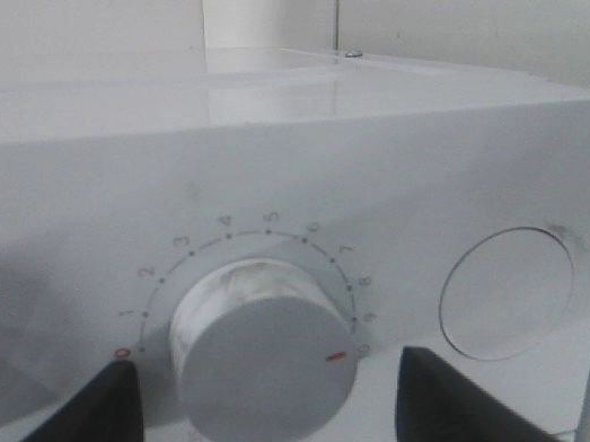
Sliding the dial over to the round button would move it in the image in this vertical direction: up.
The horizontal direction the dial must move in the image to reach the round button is right.
